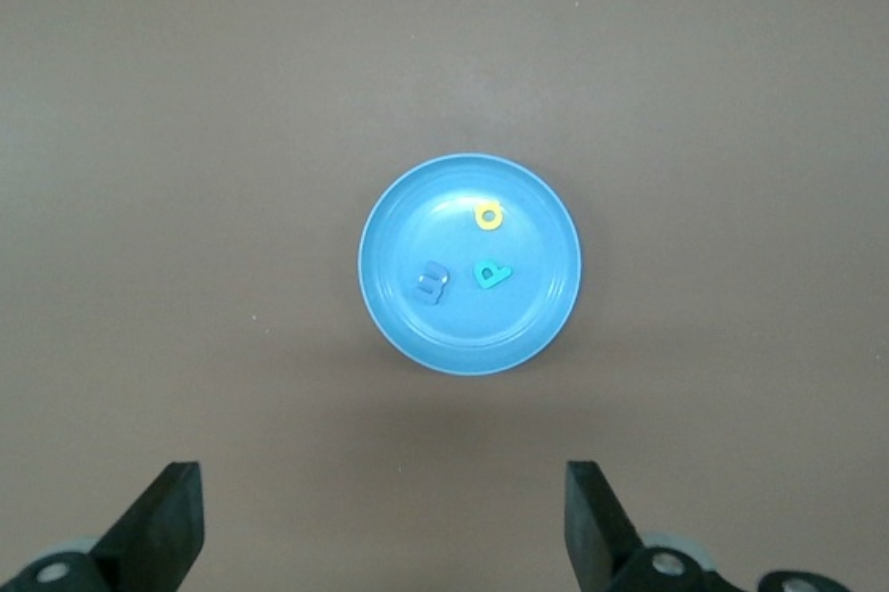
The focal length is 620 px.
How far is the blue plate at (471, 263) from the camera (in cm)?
54.7
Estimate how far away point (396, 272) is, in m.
0.566
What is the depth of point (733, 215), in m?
0.547
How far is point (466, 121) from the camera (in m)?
0.563
